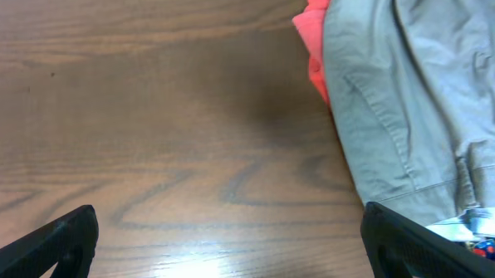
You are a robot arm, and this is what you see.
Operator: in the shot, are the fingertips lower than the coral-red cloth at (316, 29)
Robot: yes
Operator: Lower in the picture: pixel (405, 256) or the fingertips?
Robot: pixel (405, 256)
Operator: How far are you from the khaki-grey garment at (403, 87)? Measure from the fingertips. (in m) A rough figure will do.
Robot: 0.30 m
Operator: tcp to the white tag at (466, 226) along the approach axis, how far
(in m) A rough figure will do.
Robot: 0.14 m
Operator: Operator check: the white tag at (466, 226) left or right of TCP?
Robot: right
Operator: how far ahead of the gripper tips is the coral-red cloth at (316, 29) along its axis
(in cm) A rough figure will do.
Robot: 29 cm
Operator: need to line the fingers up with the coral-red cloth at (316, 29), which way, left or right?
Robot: right
